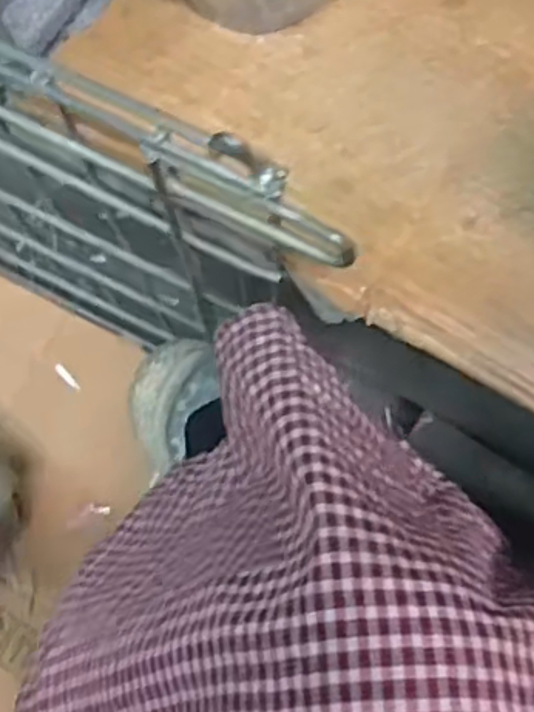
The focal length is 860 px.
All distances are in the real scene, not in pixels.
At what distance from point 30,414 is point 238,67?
0.444m

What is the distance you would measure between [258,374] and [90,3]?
25.8 cm

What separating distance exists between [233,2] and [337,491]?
0.235 m

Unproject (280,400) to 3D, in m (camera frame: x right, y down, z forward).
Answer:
(0.006, 0.016, 0.354)

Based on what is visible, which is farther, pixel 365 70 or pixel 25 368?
pixel 25 368

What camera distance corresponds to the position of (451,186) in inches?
15.88

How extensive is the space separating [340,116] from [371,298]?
97 millimetres

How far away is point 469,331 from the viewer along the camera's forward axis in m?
0.383

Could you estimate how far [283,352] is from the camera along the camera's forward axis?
37.6 centimetres

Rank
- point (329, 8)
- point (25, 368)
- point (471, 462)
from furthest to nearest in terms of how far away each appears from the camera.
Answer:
point (471, 462), point (25, 368), point (329, 8)

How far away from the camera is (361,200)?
1.317 feet

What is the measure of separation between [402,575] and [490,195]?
18.7cm

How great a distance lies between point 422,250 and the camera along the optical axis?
39.2cm

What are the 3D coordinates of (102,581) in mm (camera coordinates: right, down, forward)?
(-83, 111, 469)

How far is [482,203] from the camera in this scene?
1.311 ft

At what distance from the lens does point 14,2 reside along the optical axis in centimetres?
44.4

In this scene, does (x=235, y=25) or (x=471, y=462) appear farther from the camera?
(x=471, y=462)

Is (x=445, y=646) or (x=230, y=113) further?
(x=230, y=113)

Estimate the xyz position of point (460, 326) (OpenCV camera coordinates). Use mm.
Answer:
(86, -14, 383)

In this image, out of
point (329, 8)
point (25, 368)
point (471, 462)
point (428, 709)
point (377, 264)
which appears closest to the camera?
point (428, 709)

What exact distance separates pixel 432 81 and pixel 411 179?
5.6 cm

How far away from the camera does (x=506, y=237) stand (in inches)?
15.56

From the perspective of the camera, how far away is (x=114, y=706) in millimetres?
383
